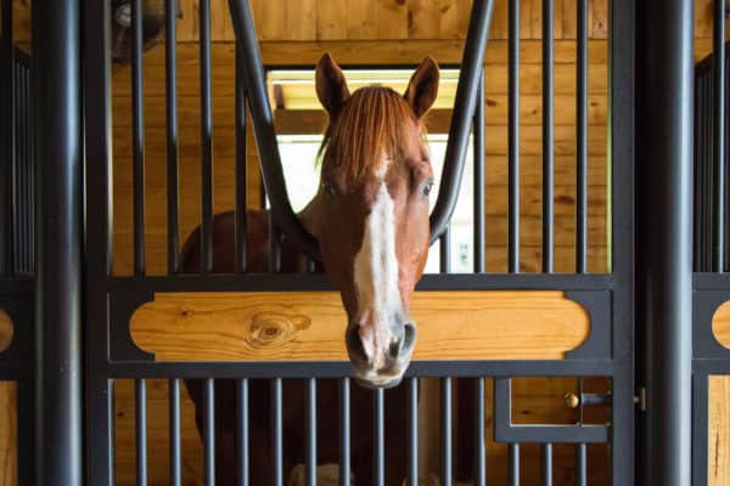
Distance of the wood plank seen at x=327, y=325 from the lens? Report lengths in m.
roughly 2.18 m
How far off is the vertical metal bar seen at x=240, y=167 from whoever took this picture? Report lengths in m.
roughly 2.17 m
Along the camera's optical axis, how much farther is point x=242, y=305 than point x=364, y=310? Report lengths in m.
roughly 0.29 m
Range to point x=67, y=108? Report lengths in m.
roughly 2.17 m
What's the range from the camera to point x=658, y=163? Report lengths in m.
roughly 2.16 m
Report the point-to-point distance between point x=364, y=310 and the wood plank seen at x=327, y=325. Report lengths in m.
roughly 0.31 m
